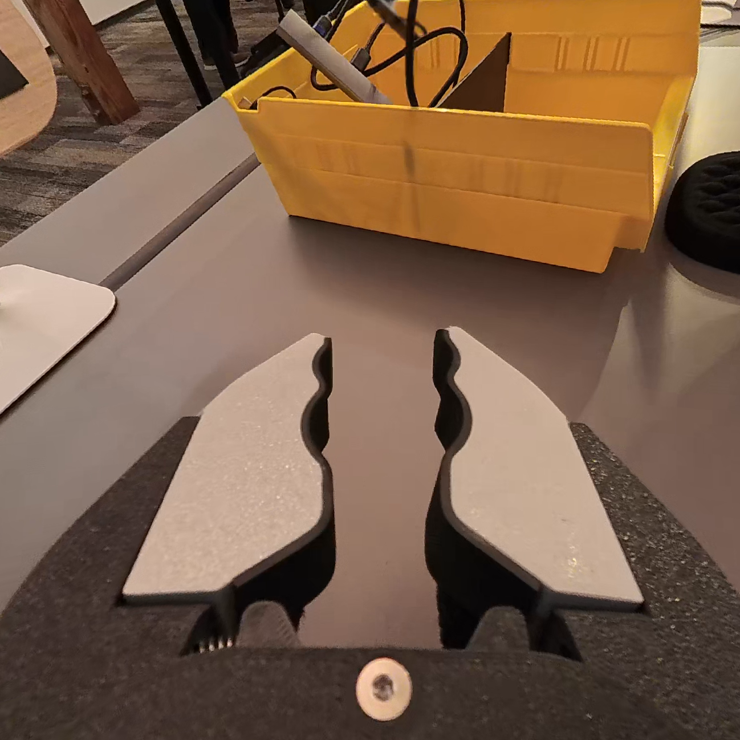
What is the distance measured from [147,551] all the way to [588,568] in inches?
2.52

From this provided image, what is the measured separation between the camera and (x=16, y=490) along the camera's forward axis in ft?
0.888

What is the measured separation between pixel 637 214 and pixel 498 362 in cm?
20.1

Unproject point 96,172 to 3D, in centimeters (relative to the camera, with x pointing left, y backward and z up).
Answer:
(132.8, -230.4, 96.8)

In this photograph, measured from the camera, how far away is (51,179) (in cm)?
235.1

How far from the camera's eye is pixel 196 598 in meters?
0.063

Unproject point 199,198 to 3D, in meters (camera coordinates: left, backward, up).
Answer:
(0.165, -0.457, 0.169)

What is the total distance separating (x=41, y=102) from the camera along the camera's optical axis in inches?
11.27

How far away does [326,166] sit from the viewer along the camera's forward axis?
336 mm

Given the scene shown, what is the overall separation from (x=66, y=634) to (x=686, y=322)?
0.309 meters

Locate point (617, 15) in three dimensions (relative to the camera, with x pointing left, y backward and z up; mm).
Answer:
(-192, -343, 273)

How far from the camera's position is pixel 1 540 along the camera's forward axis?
251 millimetres

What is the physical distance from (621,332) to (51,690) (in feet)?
0.948

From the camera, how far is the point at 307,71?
1.284 feet

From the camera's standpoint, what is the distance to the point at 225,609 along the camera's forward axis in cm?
6.3

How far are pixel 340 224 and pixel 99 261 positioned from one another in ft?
0.709

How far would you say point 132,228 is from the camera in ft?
1.449
